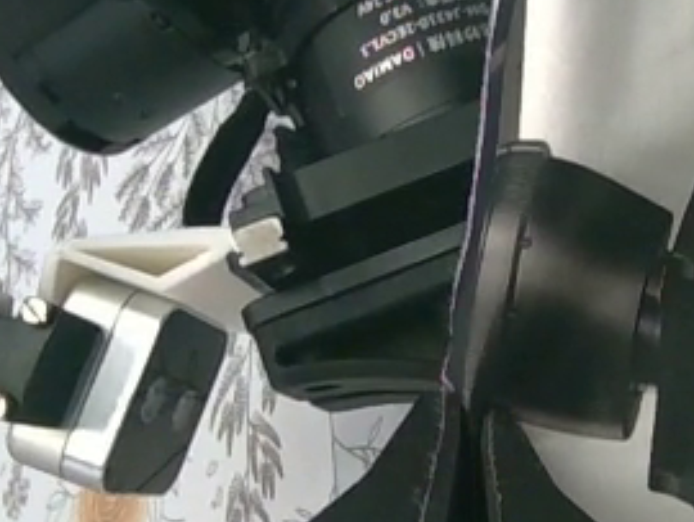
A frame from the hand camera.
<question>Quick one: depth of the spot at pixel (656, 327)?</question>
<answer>about 160mm</answer>
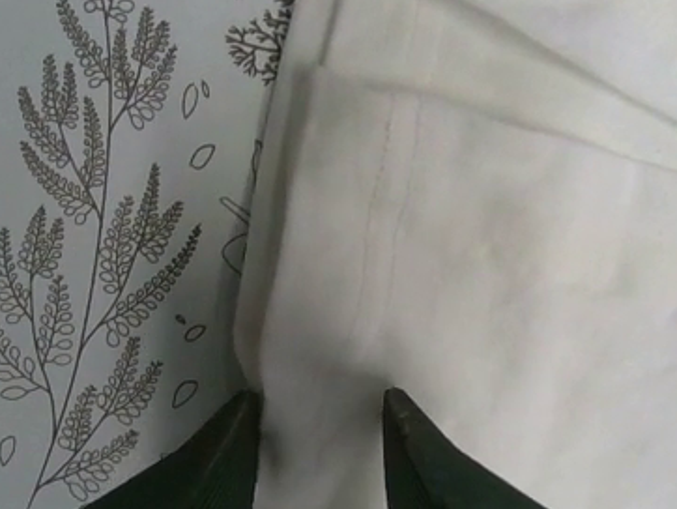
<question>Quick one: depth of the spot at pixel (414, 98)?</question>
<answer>about 144mm</answer>
